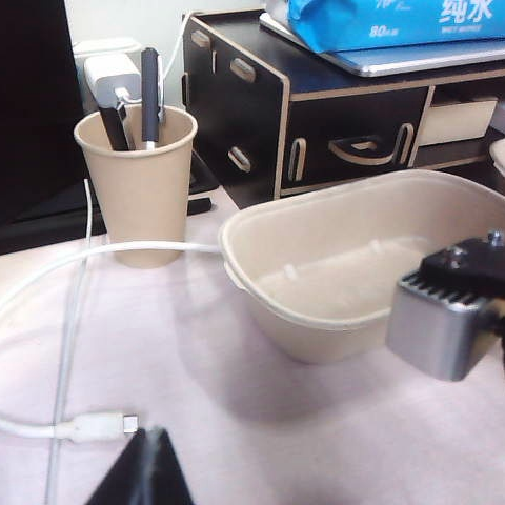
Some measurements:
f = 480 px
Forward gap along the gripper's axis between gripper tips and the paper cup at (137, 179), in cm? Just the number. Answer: 20.1
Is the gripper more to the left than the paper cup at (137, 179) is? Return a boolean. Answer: false
